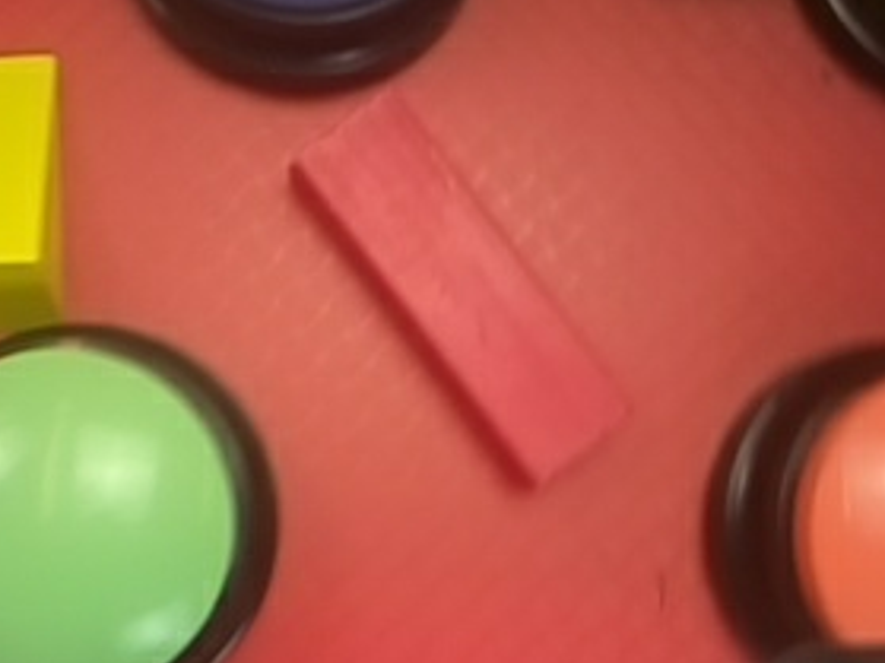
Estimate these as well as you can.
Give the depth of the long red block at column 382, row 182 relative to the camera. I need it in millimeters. 231
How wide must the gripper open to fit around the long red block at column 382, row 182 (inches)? 1.1
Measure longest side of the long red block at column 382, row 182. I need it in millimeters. 89
